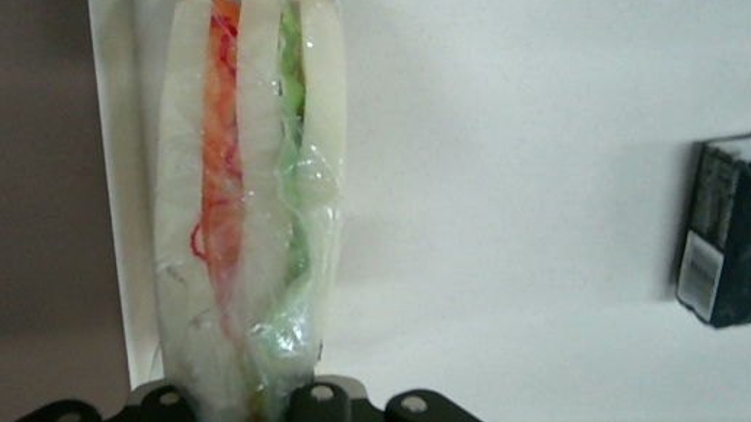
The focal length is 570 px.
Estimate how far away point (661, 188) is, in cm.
23.3
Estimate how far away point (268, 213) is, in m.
0.12
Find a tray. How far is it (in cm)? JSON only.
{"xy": [558, 22], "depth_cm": 20.5}
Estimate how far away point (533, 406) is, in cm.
27.3
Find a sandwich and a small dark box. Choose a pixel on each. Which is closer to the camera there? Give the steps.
Sandwich: pixel (246, 226), depth ≈ 12.2 cm
Small dark box: pixel (740, 229), depth ≈ 21.2 cm
Depths: 12.2 < 21.2
Answer: sandwich
